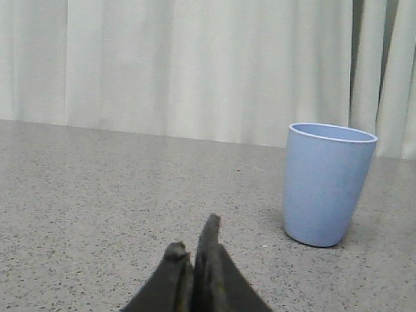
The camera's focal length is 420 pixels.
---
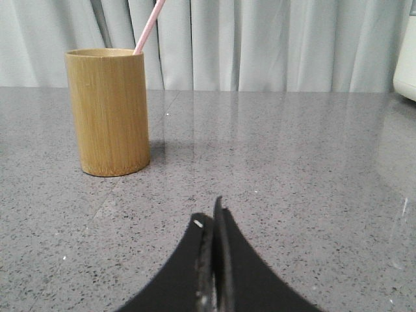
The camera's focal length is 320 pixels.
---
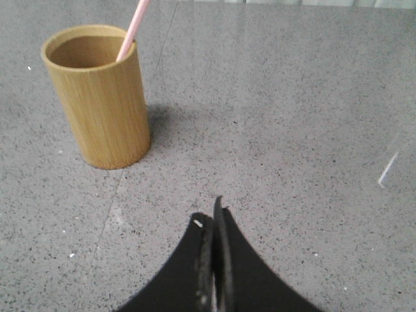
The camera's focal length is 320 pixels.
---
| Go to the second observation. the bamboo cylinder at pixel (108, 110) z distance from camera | 33.2cm |
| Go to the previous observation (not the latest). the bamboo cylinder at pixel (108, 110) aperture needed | 7.7cm |
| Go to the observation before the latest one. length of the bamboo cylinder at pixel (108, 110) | 15.1cm |
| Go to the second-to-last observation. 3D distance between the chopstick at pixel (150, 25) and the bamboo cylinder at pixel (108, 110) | 10.5cm |
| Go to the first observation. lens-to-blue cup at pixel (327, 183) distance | 37.2cm |
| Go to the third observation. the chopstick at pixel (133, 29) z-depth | 29.0cm |
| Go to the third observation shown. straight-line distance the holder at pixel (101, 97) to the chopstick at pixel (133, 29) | 6.8cm |
